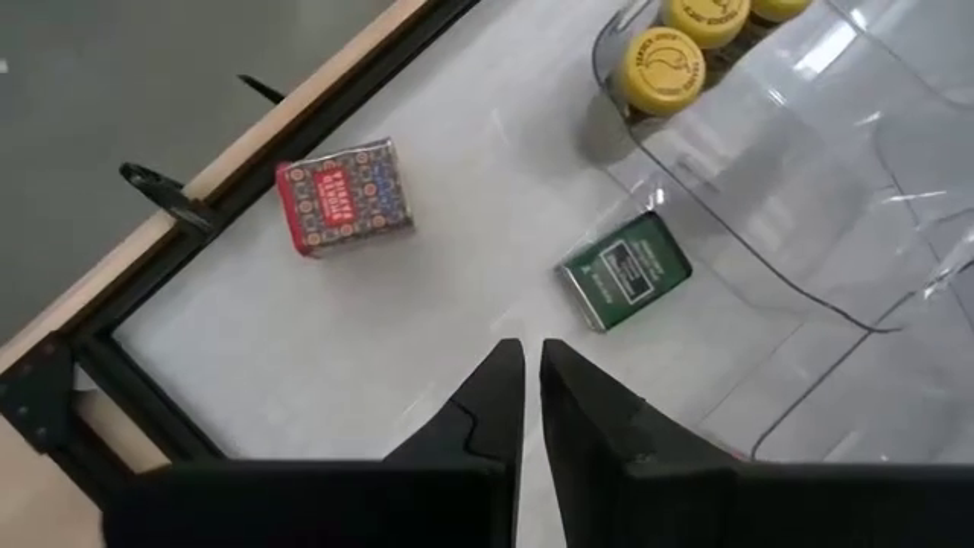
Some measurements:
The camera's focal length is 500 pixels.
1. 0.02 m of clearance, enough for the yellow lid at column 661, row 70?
No.
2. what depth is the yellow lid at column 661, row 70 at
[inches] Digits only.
11.0
